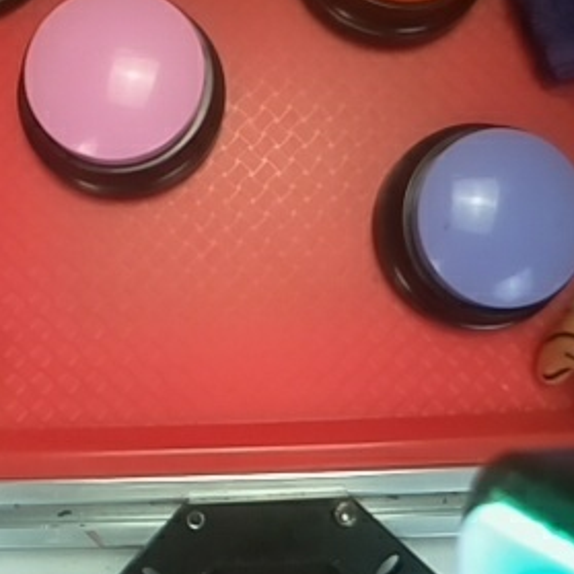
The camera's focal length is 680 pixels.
If someone who confuses left with right were asked to point at the object on the right here, which would they point at, the pink button near (118, 79) or the purple button near (494, 217)?
the pink button
Is the purple button near (494, 217) lost if only the right half of the frame is kept?
no
If I push the pink button near (118, 79) from its left side, will it move away from the centre or toward the centre of the photo?
toward the centre
